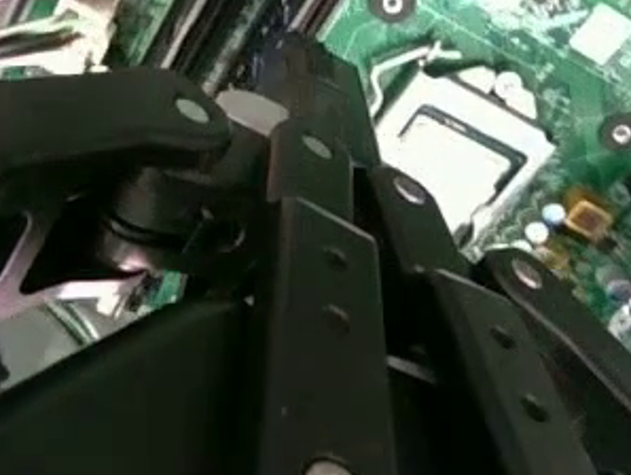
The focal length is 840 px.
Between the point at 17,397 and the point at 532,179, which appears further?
the point at 532,179

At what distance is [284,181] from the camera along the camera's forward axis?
0.365ft

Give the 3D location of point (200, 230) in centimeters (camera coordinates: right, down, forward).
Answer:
(-1.6, -0.1, 11.5)

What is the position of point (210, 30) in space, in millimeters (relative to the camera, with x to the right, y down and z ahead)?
(-27, -52, 207)

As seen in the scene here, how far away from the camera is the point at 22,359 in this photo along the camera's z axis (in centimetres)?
29.5

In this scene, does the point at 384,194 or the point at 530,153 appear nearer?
the point at 384,194

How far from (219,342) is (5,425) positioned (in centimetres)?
2.5

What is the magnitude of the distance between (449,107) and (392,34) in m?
0.025

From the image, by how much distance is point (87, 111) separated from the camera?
103mm

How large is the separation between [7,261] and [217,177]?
1.22 inches

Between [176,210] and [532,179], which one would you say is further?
[532,179]

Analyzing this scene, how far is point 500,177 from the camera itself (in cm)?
23.6

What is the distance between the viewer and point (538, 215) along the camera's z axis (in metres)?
0.246

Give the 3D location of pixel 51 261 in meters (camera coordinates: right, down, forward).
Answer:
(-0.035, 0.003, 0.108)

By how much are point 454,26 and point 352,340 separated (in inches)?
5.80

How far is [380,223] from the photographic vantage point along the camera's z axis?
123mm

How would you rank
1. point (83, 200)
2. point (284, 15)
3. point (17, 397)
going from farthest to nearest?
1. point (284, 15)
2. point (83, 200)
3. point (17, 397)

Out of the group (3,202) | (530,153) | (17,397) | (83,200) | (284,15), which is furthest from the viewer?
(530,153)

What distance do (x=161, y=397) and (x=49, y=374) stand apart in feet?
0.033

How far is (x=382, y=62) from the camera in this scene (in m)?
0.216

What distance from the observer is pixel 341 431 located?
0.074 metres

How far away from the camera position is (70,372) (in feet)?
0.244
